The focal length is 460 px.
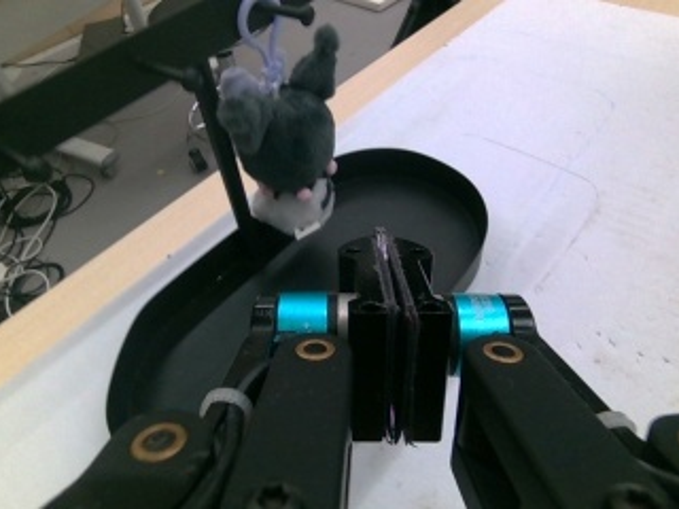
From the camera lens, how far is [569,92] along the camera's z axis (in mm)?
462

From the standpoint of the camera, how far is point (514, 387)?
6.2 centimetres

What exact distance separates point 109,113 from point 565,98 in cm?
42.6

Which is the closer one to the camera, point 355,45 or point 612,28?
point 612,28

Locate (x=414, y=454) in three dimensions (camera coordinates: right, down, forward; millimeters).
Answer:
(42, 112, 257)

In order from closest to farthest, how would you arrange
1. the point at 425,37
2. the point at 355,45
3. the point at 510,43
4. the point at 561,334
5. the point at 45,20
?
the point at 561,334
the point at 510,43
the point at 425,37
the point at 45,20
the point at 355,45

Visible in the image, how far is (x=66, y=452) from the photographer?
0.909 ft

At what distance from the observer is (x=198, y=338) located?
0.315 metres

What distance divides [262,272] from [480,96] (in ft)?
0.965

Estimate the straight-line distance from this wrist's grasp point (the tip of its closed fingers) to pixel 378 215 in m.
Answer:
0.268

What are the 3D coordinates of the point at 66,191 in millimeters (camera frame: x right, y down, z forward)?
(-860, -198, 1429)

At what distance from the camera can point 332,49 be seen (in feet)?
0.858

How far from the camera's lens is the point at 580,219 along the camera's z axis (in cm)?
35.6

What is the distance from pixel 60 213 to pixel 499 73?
1.352 metres

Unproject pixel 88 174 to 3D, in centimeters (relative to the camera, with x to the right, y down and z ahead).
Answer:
(-82.4, -26.1, 148.6)

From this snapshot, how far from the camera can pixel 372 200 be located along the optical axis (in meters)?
0.387

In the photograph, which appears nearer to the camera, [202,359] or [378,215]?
[202,359]

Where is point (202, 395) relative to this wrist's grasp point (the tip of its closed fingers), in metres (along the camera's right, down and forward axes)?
(-0.095, 0.082, 0.175)

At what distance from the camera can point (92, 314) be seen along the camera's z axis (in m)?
0.359

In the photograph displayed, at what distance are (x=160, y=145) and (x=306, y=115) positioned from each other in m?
1.459

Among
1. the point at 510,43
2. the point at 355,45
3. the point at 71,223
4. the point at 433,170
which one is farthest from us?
the point at 355,45

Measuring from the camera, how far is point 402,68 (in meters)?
0.548

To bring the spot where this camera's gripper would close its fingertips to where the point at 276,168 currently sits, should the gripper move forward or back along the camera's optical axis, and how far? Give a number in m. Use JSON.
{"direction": "forward", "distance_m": 0.153}

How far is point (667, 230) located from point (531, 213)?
0.316 ft

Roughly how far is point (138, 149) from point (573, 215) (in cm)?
150.7

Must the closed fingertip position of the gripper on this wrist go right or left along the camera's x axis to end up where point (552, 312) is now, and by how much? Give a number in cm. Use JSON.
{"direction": "right", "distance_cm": 13.2}
